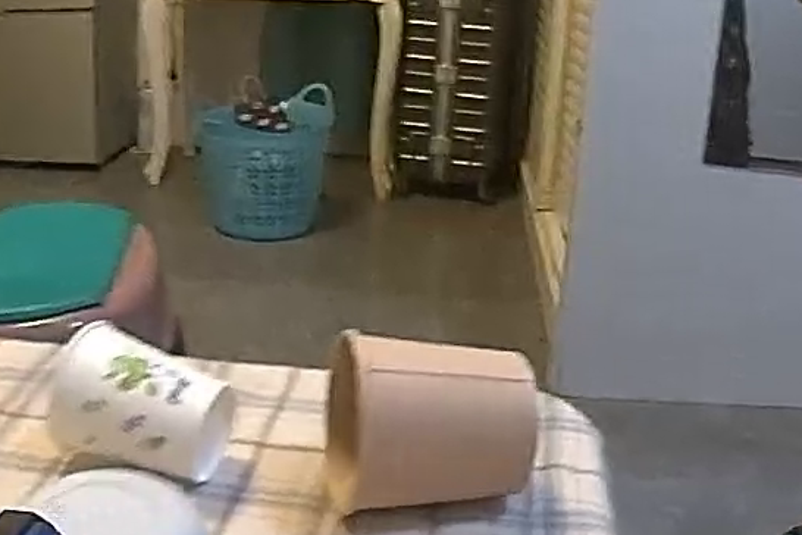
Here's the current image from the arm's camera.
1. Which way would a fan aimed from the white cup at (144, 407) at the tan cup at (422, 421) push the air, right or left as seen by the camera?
Right
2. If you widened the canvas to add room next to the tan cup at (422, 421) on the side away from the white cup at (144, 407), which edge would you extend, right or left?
Right
